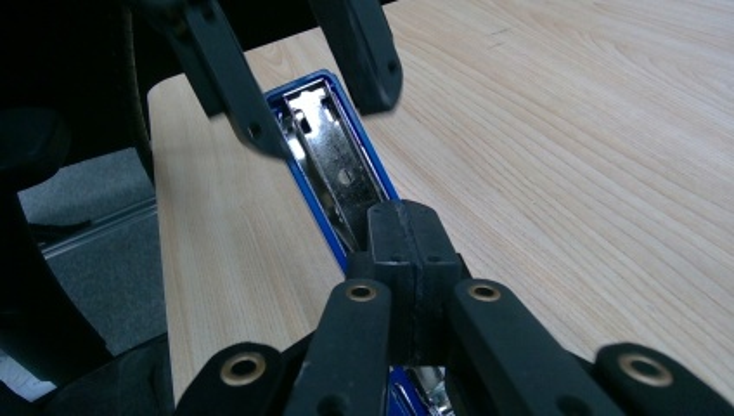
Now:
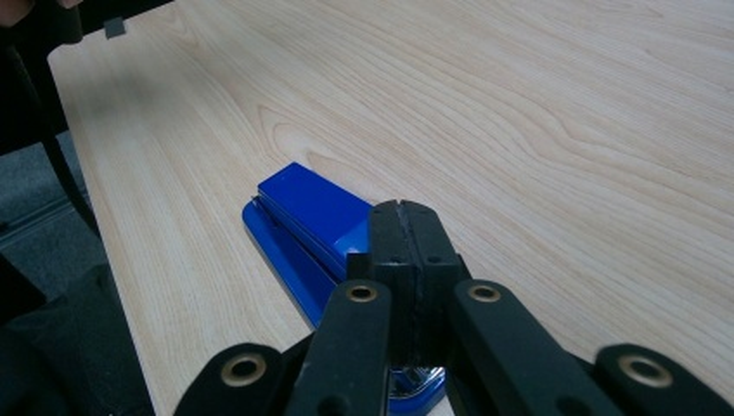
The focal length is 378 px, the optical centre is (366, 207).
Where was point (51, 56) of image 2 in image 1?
[151, 92]
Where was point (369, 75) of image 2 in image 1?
[530, 171]
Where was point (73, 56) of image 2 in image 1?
[173, 94]
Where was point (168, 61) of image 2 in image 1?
hidden
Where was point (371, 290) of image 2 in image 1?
on the gripper
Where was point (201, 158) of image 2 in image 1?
[305, 265]
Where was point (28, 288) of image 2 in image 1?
[89, 334]
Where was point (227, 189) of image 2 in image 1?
hidden
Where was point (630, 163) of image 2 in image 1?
out of view
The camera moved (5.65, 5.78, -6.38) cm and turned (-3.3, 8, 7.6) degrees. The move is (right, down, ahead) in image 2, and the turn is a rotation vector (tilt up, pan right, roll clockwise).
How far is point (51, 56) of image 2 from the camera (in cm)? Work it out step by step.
In image 1: (151, 92)
Lens distortion: small
Without the rotation = (151, 92) rotated by (3.3, -8, -7.6) degrees = (52, 92)
Shift in y = 92 - 56 = 36 px
Pixels from centre = 92 - 207 = -115 px
Depth = (focal length * move down - pixels from centre * move ahead) / shift = (378 * 5.78 - (-115) * (-6.38)) / 36 = (2184.84 - 733.7) / 36 = 1451.14 / 36 = 40.3 cm
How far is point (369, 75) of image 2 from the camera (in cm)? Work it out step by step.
In image 1: (530, 171)
Lens distortion: small
Without the rotation = (530, 171) rotated by (3.3, -8, -7.6) degrees = (464, 134)
Shift in x = 464 - 369 = 95 px
Pixels from centre = 464 - 366 = 98 px
Depth = (focal length * move right - pixels from centre * move ahead) / shift = (378 * 5.65 - 98 * (-6.38)) / 95 = (2135.7 - (-625.24)) / 95 = 2760.94 / 95 = 29.1 cm
